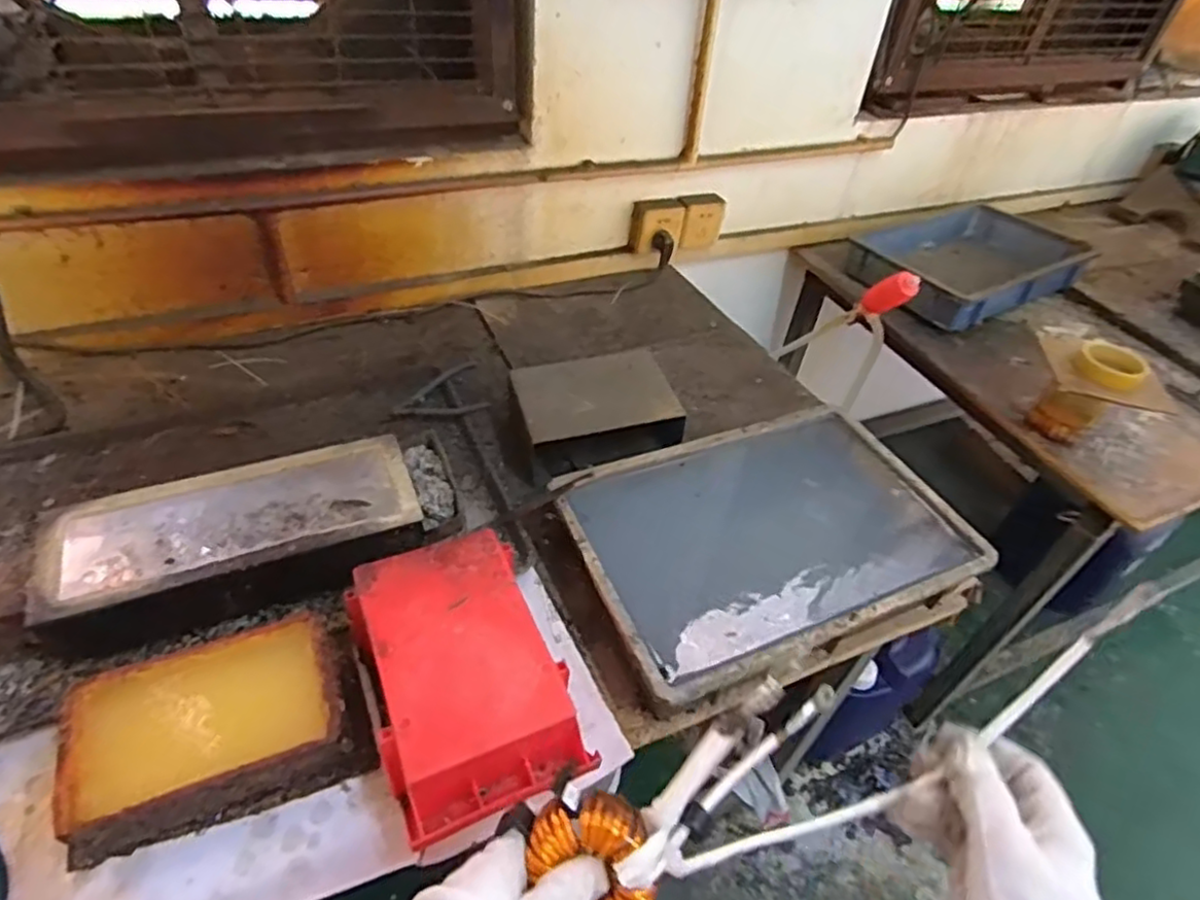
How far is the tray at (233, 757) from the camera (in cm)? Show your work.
Endpoints: (54, 792), (362, 691)
Physical size ≈ 27.9 cm
Size in pixels = √((362 − 54)² + (792 − 691)²) = 324 px
Focal length ≈ 670 px
Distance = focal length × physical size / size in pixels = 670 × 27.9 / 324 = 57.7 cm
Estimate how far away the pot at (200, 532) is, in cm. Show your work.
Endpoints: (25, 601), (418, 502)
Physical size ≈ 42.0 cm
Size in pixels = √((418 − 25)² + (601 − 502)²) = 405 px
Distance = focal length × physical size / size in pixels = 670 × 42.0 / 405 = 69.5 cm
